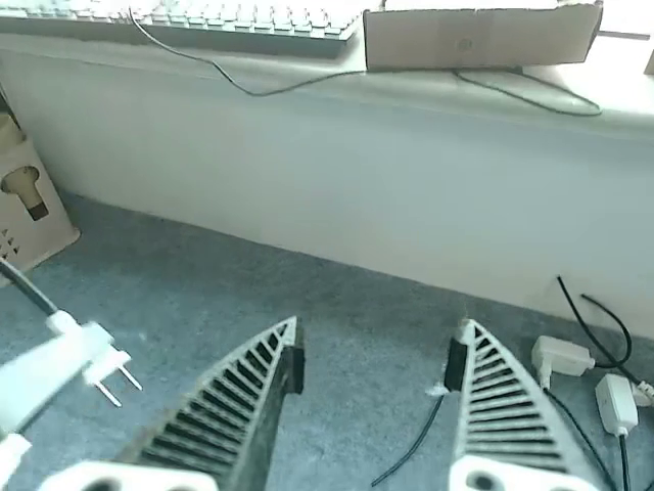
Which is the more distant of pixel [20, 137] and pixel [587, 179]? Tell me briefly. Comparing pixel [20, 137] with pixel [587, 179], the object at greater depth is pixel [20, 137].
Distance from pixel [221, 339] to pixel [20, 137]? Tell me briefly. A string stretched from pixel [20, 137] to pixel [221, 339] would measure 13.5 inches.
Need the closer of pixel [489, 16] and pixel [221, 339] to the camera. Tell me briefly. Between pixel [489, 16] and pixel [221, 339], the lens is nearest to pixel [489, 16].
